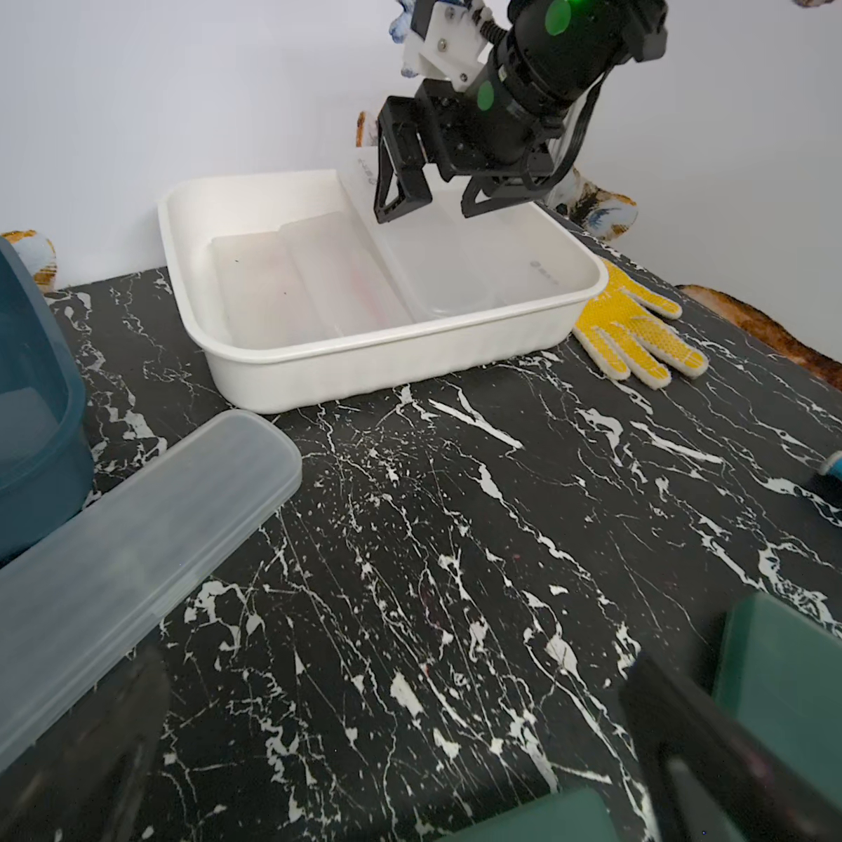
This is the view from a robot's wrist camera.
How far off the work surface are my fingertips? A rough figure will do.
17 centimeters
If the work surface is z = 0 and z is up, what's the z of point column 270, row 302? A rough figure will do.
3 centimeters
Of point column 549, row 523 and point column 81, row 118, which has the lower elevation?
point column 549, row 523
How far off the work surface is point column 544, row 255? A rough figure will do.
6 centimeters
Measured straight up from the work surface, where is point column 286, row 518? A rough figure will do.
0 centimeters
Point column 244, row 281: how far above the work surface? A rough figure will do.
3 centimeters
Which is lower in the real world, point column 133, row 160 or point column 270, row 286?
point column 270, row 286
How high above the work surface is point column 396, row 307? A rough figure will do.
4 centimeters
